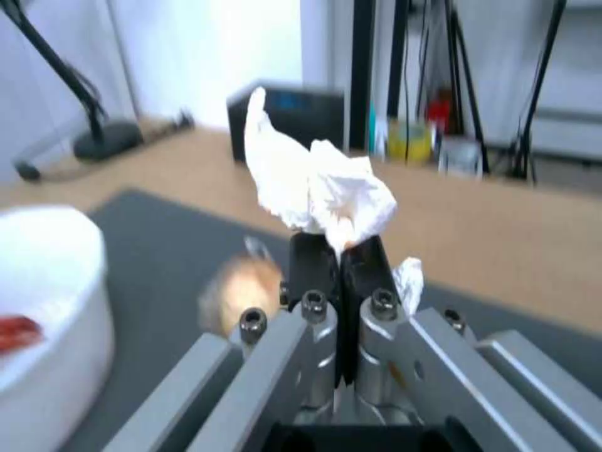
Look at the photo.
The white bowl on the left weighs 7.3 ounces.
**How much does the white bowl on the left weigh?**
7.3 ounces

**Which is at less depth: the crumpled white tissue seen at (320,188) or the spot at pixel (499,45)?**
The crumpled white tissue seen at (320,188)

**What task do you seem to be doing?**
Picking up crumpled white tissue

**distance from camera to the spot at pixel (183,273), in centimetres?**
40.3 centimeters

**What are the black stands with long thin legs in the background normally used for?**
They are normally used to hold equipment such as cameras or lights steady.

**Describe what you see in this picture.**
Your gripper is holding a crumpled white tissue-like item above a dark mat on a wooden table, with a white bowl containing something red on the left, a round tan object behind the gripper, and a black box and stands in the background.

